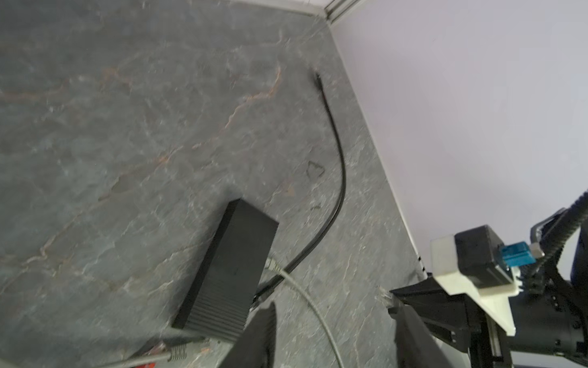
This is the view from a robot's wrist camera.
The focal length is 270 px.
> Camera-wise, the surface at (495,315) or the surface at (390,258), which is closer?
surface at (495,315)
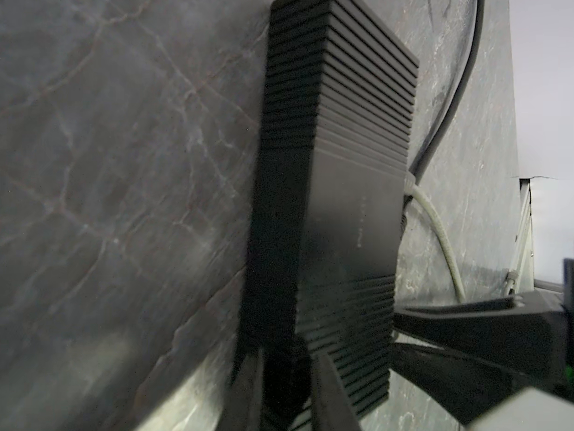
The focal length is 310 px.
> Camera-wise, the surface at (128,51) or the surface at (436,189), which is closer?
surface at (128,51)
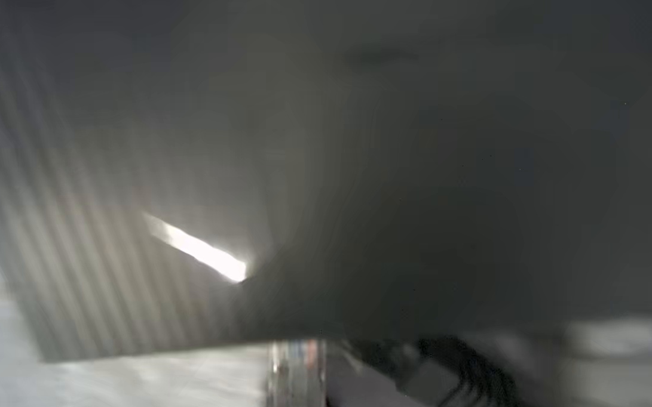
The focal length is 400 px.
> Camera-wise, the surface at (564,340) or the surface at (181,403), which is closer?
surface at (564,340)
